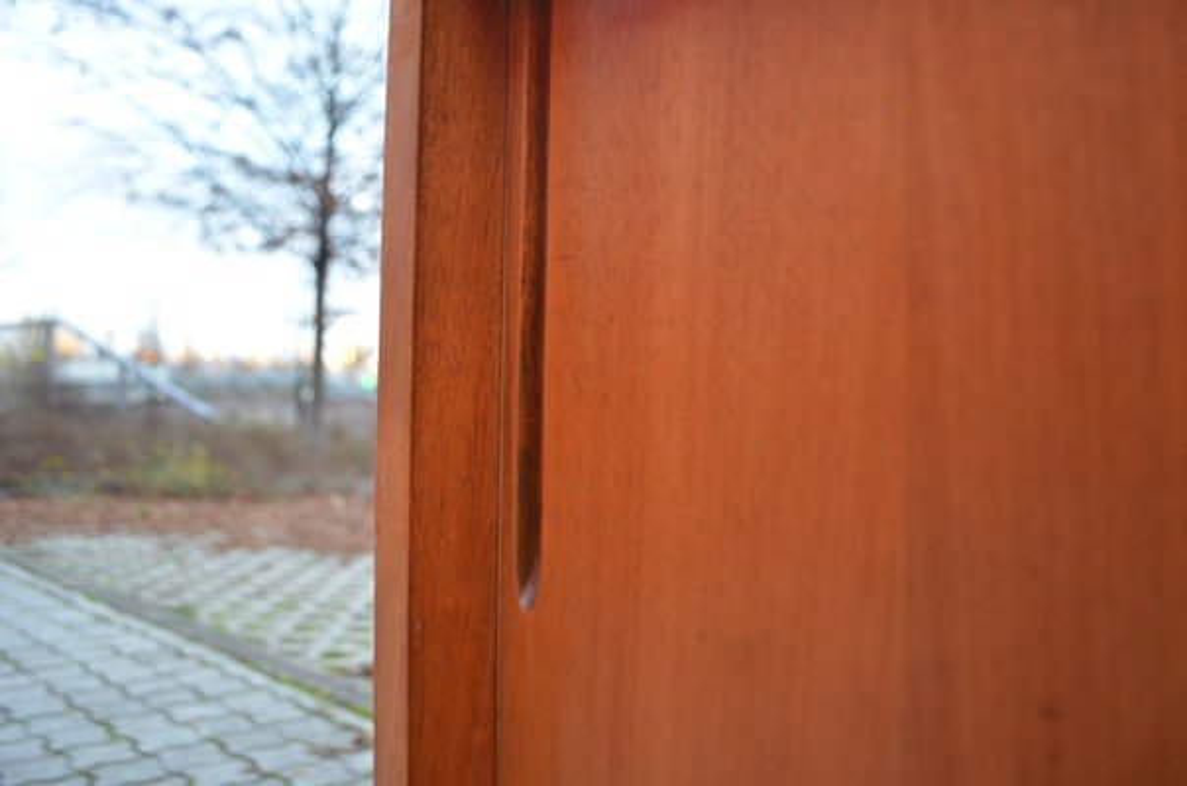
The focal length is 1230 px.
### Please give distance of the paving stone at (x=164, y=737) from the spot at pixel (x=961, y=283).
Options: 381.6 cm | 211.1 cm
211.1 cm

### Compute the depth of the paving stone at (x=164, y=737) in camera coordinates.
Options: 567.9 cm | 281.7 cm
281.7 cm

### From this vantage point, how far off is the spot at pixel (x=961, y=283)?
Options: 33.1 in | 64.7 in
64.7 in

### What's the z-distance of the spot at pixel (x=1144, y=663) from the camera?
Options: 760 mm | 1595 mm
1595 mm

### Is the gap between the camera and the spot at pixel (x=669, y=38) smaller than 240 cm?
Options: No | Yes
Yes

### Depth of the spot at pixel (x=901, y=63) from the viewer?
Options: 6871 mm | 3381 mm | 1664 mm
1664 mm

